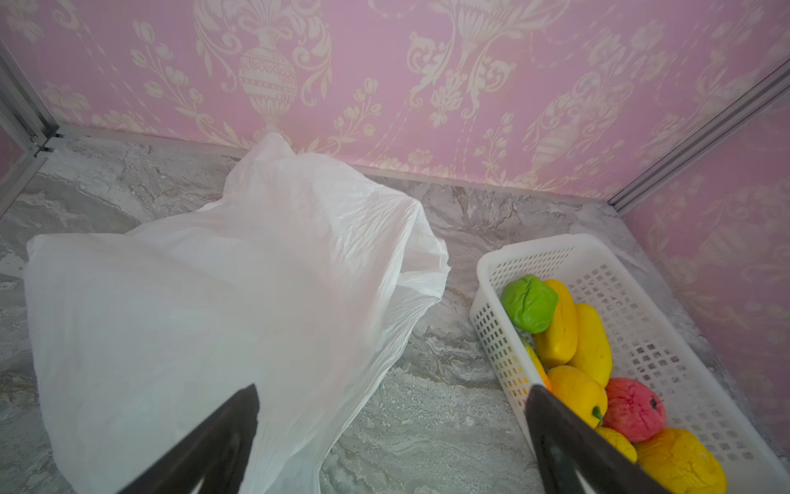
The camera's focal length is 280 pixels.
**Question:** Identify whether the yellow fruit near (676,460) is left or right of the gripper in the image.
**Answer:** Right.

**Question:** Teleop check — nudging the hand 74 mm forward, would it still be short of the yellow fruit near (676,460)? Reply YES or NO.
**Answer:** YES.

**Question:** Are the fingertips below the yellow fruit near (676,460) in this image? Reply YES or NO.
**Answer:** NO.

